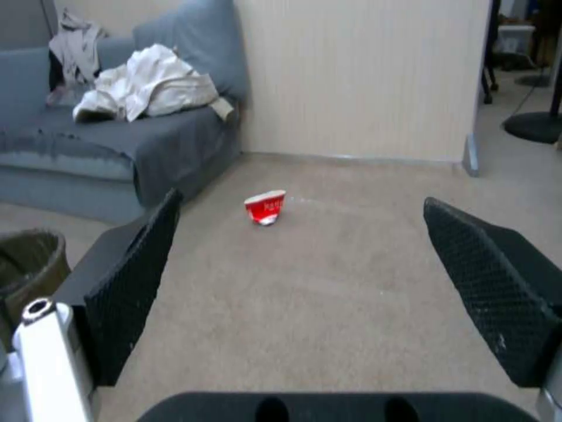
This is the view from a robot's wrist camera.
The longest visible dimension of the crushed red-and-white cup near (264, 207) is 5.2 inches.
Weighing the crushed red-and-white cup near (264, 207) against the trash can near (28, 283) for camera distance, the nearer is the trash can.
